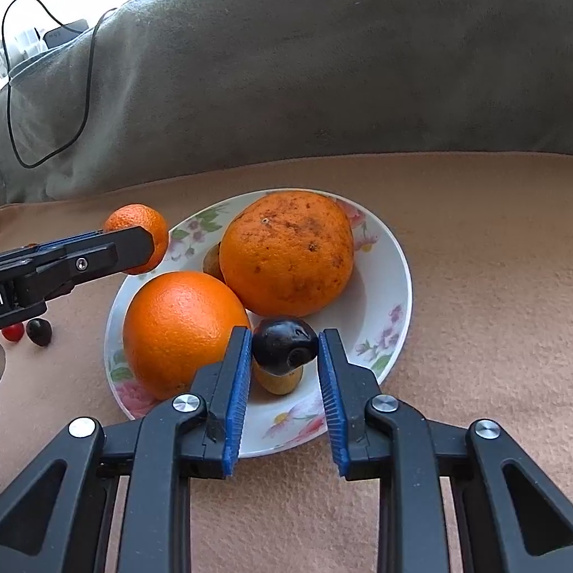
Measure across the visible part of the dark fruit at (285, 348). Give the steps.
Actual span ≈ 2.1 cm
Edges: (285, 316), (285, 374)
Span in the image = 374 - 316 = 58 px
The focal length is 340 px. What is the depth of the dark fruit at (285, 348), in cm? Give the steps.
Depth = focal length × actual span / span in the image = 340 × 2.1 / 58 = 12.3 cm
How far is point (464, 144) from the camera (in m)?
0.240
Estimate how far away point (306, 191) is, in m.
0.185
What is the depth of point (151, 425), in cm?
6.6
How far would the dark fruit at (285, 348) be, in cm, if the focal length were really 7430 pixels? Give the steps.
Depth = focal length × actual span / span in the image = 7430 × 2.1 / 58 = 269.0 cm
